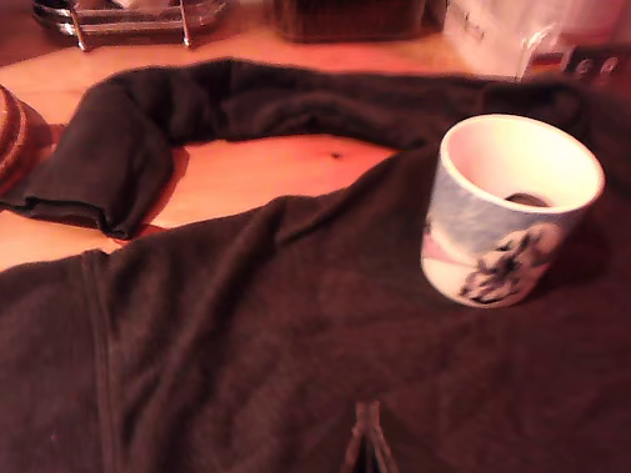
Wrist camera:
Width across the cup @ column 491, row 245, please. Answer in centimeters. 7.5 centimeters
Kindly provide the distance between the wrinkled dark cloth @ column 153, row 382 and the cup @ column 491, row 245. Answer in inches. 7.1 inches
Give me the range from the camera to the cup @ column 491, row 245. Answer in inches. 11.4 inches
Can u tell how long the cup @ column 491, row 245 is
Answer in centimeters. 10.9 centimeters
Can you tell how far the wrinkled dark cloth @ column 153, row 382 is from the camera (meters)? 0.268 meters
